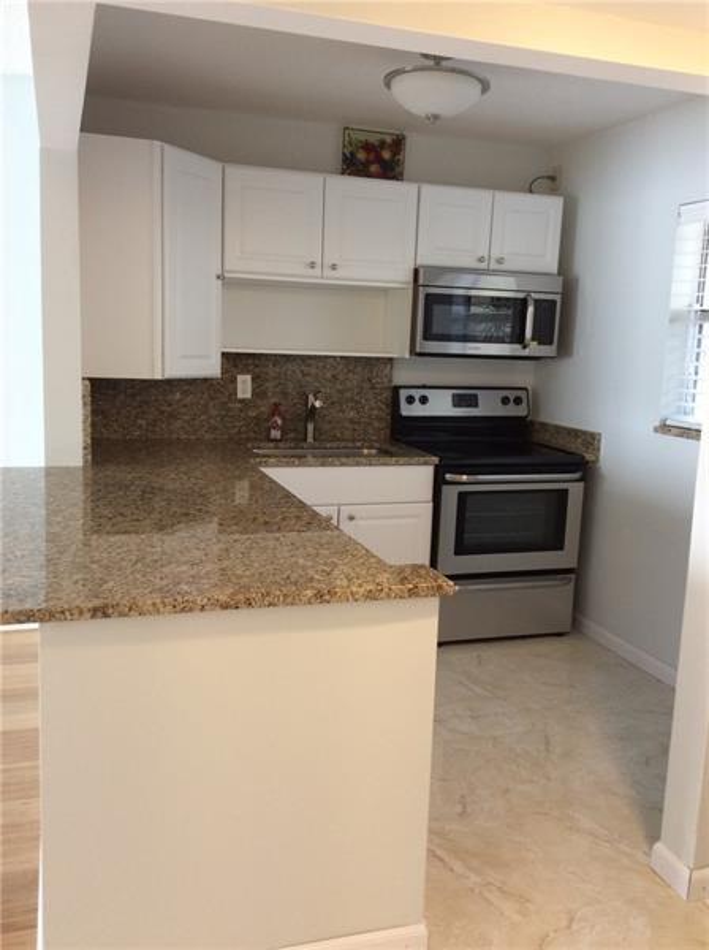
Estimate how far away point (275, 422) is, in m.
4.280
